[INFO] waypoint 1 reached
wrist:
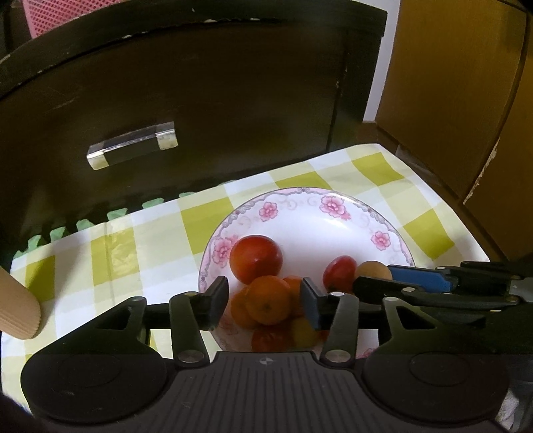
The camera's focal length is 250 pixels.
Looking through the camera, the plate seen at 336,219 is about 24 cm away.
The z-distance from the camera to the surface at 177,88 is 19 cm.
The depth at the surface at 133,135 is 20 cm.
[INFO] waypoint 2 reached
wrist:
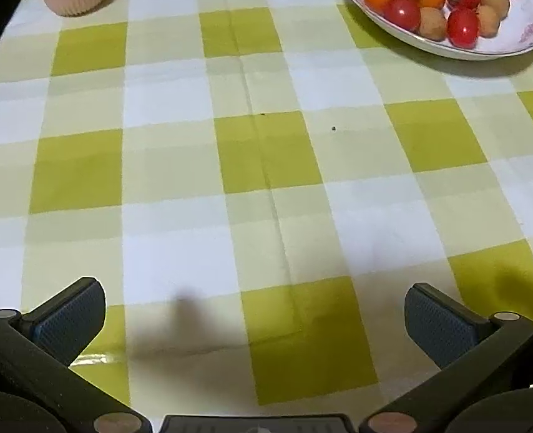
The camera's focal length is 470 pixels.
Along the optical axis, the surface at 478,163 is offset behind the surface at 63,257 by 5 cm.
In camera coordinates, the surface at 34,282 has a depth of 21 cm.
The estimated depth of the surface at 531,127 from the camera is 29 cm.
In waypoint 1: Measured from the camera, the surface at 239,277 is 19 cm away.
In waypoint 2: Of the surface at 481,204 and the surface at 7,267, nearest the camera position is the surface at 7,267.
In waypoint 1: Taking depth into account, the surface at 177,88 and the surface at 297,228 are 17 cm apart.
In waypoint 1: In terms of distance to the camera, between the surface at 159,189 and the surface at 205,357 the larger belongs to the surface at 159,189.
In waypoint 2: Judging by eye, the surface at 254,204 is 25 cm from the camera.
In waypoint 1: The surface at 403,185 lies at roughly 28 cm from the camera.
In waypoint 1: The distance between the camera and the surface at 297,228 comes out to 24 cm.
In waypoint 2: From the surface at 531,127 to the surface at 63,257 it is 31 cm.
